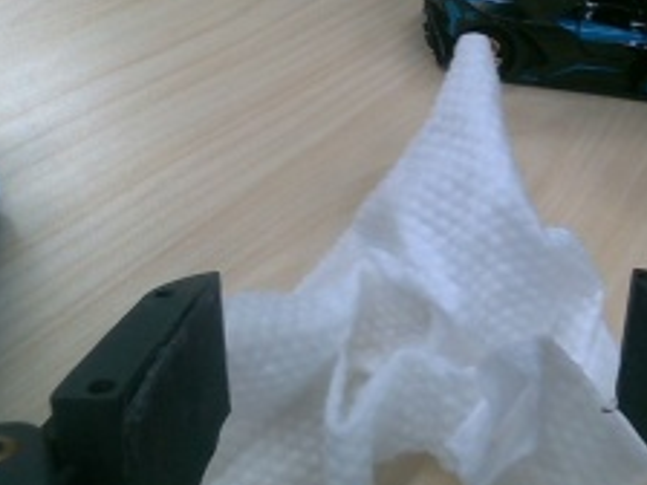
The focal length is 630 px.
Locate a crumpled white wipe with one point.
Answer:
(446, 362)

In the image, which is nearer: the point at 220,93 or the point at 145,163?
the point at 145,163

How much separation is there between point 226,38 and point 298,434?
176mm

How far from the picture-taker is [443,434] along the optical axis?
13.2 cm

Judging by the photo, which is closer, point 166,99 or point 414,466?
point 414,466

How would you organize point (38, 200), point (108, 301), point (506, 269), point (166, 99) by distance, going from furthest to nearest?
1. point (166, 99)
2. point (38, 200)
3. point (108, 301)
4. point (506, 269)

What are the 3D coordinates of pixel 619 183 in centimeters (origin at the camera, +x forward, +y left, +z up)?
(20.7, -10.1, 2.0)

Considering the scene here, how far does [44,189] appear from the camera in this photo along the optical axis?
0.194 metres

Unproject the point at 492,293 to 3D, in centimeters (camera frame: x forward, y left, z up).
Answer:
(13.0, -3.6, -1.1)

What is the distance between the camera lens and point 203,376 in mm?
88

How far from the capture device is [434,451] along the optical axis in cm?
13.9

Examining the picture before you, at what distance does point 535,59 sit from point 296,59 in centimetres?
9.0

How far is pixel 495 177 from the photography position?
130 millimetres

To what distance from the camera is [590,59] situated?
0.229 metres

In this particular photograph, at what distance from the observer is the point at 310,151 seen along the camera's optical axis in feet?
0.688

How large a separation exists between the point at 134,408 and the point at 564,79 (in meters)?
0.218

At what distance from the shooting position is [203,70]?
236 mm

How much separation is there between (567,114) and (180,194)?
0.471 feet
